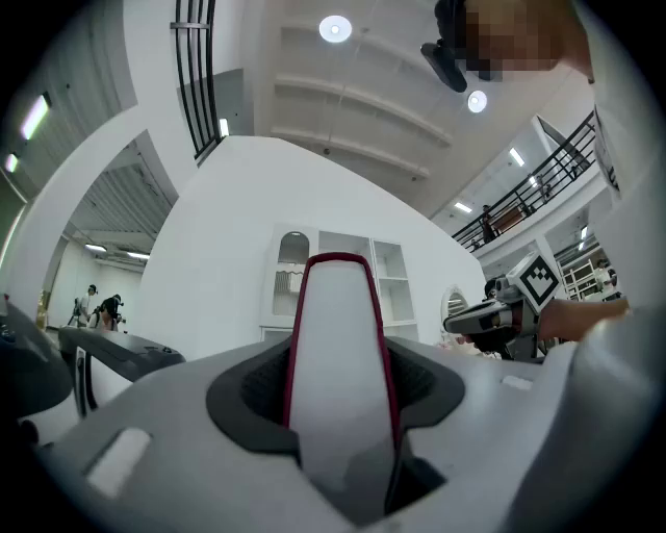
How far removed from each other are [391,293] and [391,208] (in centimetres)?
108.8

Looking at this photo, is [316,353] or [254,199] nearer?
[316,353]

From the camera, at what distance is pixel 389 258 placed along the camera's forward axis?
1324 millimetres

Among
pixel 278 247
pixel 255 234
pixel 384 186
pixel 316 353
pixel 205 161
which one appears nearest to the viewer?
pixel 316 353

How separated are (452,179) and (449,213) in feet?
5.258

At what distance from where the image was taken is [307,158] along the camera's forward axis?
5.733 feet

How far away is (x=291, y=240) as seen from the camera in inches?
37.28

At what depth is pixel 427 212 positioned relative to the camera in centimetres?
488.9

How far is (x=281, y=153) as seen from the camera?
5.455 feet

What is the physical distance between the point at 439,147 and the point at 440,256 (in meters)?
4.238

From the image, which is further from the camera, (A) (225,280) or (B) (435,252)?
(B) (435,252)

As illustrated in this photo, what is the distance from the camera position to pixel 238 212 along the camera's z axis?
1.175 meters

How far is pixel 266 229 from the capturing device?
1187mm

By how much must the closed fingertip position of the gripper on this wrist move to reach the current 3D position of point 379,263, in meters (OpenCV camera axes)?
(0.376, -0.057, 1.224)

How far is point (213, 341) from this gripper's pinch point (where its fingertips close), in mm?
1105

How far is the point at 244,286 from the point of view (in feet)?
3.184

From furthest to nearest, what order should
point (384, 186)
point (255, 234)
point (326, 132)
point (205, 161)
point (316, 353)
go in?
point (384, 186) > point (326, 132) > point (205, 161) > point (255, 234) > point (316, 353)

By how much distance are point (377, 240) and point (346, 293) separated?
1.110 metres

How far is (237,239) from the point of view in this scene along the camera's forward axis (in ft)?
3.556

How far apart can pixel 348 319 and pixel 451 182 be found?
5894mm

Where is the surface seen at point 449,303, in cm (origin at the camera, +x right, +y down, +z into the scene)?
(121.1, 41.8, 143.3)

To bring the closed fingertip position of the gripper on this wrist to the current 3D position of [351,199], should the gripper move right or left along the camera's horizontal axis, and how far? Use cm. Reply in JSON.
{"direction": "right", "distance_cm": 16.6}

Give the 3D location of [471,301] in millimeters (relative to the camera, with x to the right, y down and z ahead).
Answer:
(1731, 471, 1591)

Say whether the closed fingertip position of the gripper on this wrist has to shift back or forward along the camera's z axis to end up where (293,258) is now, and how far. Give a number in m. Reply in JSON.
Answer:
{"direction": "forward", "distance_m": 0.796}

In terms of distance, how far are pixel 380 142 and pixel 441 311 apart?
4.506m

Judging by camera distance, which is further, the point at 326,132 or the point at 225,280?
the point at 326,132

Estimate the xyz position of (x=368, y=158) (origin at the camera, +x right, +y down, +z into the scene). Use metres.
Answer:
(0.975, -3.058, 3.991)
